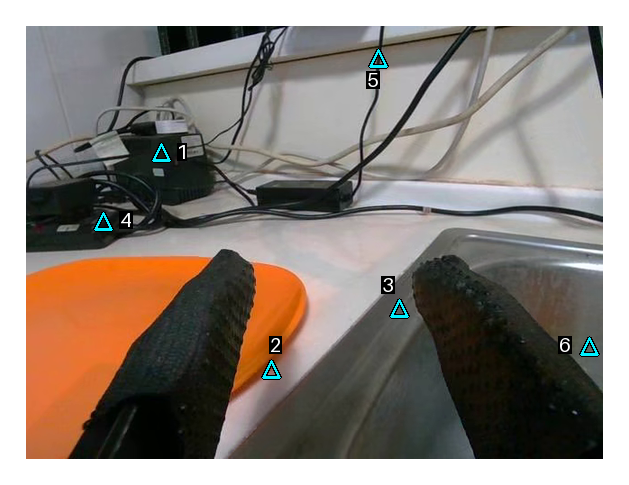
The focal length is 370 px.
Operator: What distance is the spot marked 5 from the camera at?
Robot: 432 millimetres
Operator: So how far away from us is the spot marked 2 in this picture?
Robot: 200 millimetres
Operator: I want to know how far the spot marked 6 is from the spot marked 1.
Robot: 598 millimetres
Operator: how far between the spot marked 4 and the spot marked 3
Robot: 368 millimetres
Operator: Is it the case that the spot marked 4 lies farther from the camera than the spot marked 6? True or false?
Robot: true
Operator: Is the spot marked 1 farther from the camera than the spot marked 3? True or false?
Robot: true
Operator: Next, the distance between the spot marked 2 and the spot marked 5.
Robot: 384 millimetres
